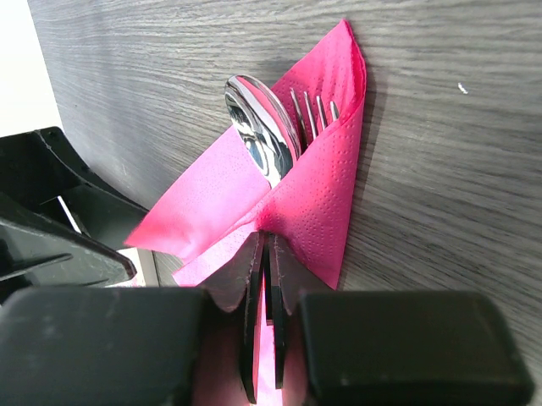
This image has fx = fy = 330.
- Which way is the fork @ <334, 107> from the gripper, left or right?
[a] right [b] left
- a
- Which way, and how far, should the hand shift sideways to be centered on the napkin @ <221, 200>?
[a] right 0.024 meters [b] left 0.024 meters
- b
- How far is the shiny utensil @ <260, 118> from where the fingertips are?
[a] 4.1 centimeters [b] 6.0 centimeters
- b
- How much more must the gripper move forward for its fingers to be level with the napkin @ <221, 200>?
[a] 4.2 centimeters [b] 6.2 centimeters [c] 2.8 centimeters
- c
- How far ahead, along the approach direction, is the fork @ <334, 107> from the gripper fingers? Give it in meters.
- 0.008 meters.
